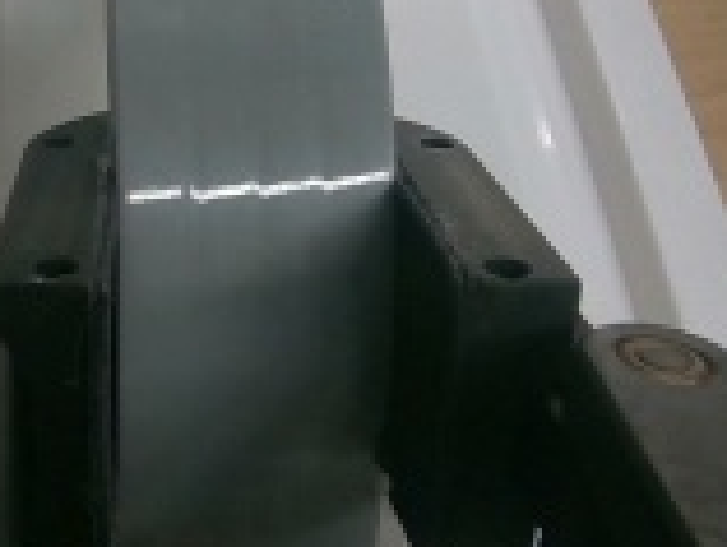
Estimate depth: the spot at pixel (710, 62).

It's roughly 224 millimetres from the lens.

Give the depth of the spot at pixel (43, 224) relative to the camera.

82 millimetres, roughly.

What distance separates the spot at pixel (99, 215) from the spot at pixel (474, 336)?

It's about 32 millimetres.

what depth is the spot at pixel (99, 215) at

About 84 millimetres.

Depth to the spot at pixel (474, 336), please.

It's about 78 millimetres away.

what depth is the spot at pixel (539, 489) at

About 84 millimetres.

